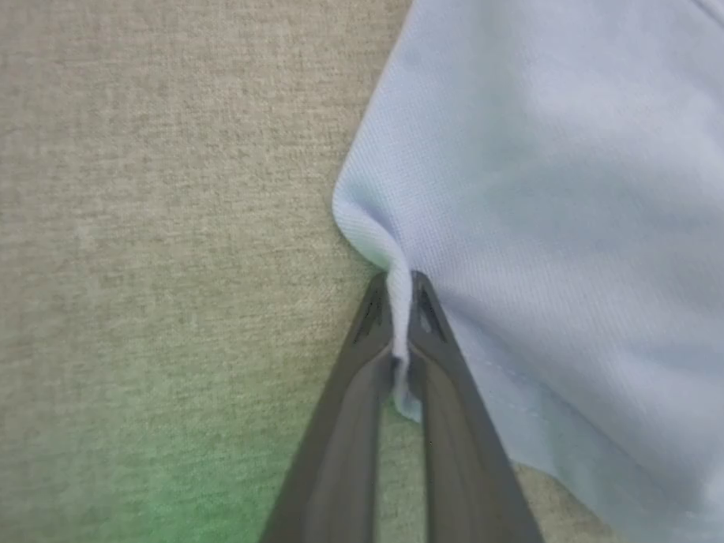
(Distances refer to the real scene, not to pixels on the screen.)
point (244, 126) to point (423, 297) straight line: 2.4 inches
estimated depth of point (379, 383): 2.9 inches
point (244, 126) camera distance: 3.8 inches
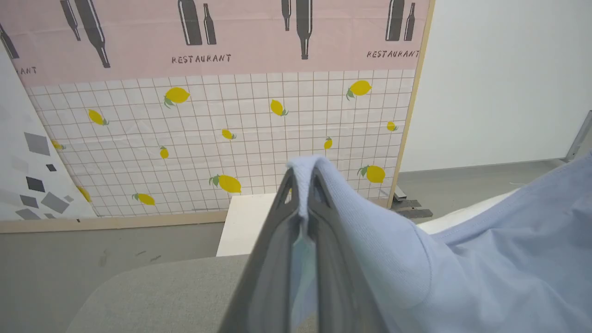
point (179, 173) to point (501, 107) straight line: 56.8 inches
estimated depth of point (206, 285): 14.6 inches
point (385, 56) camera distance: 27.6 inches
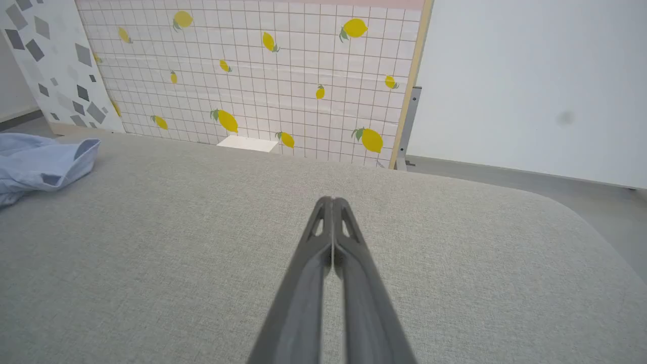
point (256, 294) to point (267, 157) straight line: 10.9 inches
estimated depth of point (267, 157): 18.2 inches
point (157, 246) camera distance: 10.7 inches
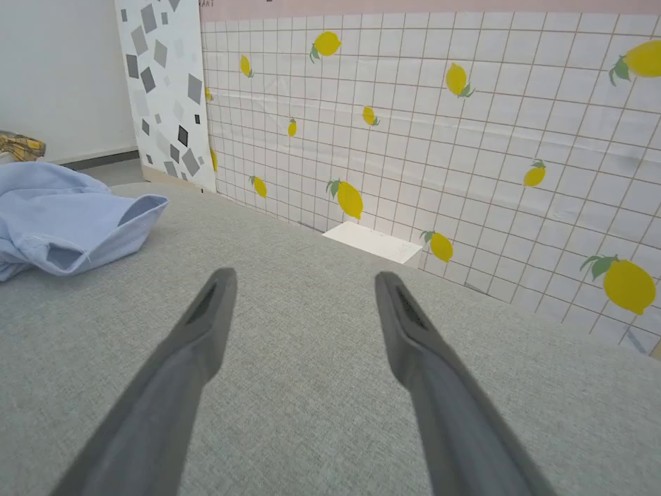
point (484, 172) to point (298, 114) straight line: 18.8 inches
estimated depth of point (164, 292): 10.1 inches
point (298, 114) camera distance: 36.1 inches
